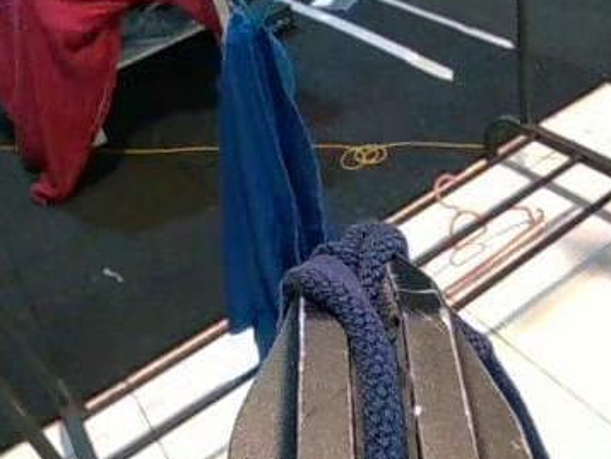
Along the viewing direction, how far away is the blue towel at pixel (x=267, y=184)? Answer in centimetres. 73.4 centimetres
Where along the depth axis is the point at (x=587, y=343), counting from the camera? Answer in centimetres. 112.9 centimetres
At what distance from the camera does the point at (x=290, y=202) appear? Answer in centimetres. 74.0 centimetres
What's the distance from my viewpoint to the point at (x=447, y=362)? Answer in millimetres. 80 millimetres
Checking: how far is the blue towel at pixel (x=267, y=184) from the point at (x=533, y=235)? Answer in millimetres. 749 millimetres
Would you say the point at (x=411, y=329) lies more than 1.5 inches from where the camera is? Yes
